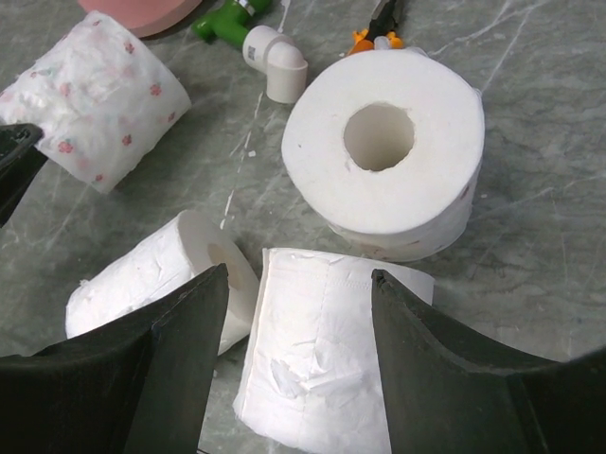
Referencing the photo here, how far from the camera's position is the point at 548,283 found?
0.927ft

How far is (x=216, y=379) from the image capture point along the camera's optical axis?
1.137 feet

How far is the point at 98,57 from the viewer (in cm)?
32.0

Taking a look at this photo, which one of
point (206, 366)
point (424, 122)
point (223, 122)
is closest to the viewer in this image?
point (206, 366)

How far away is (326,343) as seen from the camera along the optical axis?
0.213 meters

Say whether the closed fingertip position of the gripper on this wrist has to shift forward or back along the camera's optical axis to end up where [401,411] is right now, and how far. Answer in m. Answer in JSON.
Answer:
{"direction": "back", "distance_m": 0.055}

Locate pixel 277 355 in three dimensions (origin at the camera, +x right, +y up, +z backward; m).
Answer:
(-0.014, -0.069, -0.222)

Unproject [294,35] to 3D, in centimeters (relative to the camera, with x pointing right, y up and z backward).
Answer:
(-0.9, 18.5, -39.4)

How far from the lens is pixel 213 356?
128mm

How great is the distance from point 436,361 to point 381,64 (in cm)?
20.0

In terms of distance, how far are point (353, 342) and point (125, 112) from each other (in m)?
0.259

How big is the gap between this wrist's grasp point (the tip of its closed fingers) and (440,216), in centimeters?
9.7

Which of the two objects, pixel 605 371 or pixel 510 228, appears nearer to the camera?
pixel 605 371

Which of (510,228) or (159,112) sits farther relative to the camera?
(159,112)

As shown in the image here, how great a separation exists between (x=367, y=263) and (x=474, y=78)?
208mm

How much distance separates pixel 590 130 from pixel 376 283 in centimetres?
26.3

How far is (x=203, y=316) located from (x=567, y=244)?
0.272 m

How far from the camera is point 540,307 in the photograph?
281 millimetres

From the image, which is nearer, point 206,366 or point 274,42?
point 206,366

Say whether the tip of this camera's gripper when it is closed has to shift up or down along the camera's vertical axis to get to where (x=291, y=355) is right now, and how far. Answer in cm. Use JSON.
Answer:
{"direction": "down", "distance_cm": 5.0}

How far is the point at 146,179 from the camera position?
0.413 m

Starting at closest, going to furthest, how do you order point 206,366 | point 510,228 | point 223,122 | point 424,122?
point 206,366
point 424,122
point 510,228
point 223,122

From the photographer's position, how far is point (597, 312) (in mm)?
269

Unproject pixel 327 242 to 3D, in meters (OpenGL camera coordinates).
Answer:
(0.020, -0.013, -0.340)

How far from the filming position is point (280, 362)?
0.220 m

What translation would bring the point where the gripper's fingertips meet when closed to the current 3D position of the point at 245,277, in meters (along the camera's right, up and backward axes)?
(-0.043, -0.022, -0.180)
